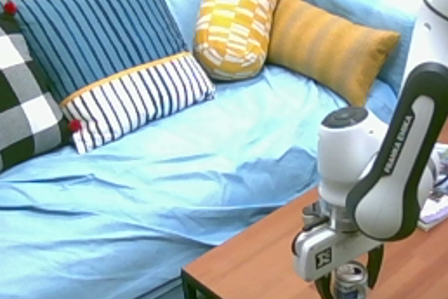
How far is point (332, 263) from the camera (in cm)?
107.3
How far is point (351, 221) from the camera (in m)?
1.025
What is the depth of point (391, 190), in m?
0.871
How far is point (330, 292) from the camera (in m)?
1.114
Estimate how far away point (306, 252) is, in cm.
102.8
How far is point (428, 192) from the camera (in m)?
0.927
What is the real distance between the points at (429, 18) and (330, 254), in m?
0.409
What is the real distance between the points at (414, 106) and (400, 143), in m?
0.050
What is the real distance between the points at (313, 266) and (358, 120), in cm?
24.2
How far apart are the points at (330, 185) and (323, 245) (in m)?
0.102
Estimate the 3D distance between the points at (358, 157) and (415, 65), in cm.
19.0
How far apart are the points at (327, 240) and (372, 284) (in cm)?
17.6
